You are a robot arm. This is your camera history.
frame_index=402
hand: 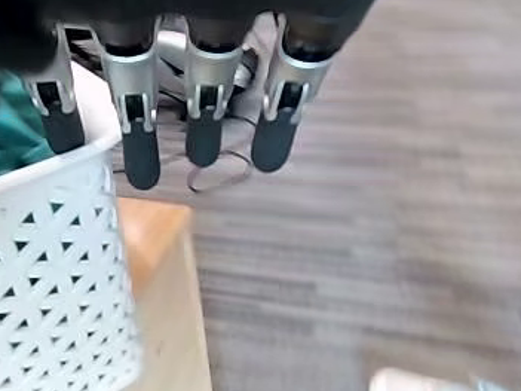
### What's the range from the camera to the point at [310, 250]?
956 mm.

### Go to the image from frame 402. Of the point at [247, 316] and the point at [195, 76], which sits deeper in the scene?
The point at [247, 316].

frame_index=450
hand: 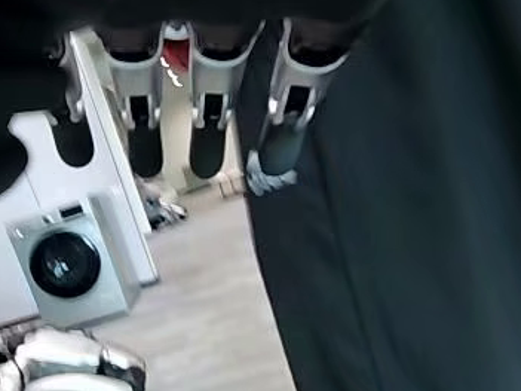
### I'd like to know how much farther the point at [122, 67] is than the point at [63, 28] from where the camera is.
74 mm.

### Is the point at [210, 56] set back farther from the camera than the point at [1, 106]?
Yes.

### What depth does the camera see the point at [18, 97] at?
62 mm.

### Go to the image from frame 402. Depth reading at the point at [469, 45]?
1650 mm.

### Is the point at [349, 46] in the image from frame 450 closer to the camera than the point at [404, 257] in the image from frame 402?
Yes.

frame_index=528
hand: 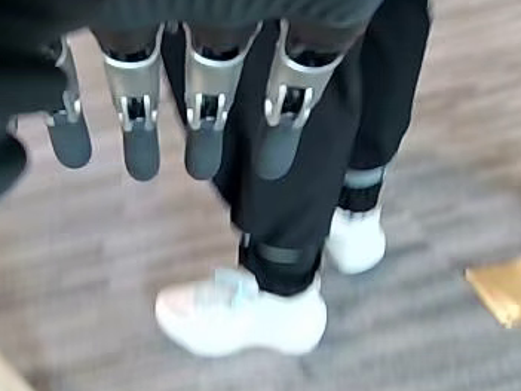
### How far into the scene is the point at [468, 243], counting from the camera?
969 mm.

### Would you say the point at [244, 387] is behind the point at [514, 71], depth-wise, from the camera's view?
No.

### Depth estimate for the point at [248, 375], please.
761 mm.

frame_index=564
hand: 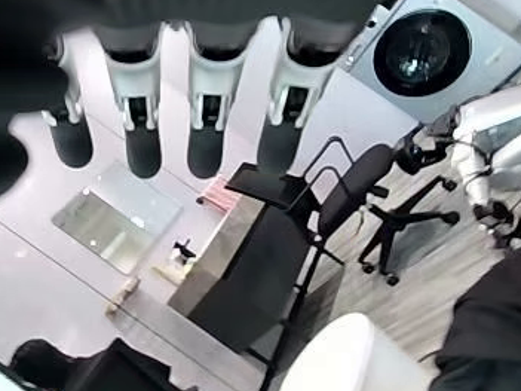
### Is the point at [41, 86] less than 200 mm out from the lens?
Yes.

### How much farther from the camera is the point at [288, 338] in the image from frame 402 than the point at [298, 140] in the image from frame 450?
631 mm.

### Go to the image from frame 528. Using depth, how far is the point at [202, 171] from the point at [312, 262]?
535 mm.

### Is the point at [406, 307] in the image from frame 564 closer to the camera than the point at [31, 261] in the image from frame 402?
No.

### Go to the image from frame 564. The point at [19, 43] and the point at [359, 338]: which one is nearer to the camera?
The point at [19, 43].

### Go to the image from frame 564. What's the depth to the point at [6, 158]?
64 mm.

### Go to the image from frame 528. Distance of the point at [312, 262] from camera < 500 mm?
No.

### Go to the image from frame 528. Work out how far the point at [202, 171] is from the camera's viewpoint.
198 mm.

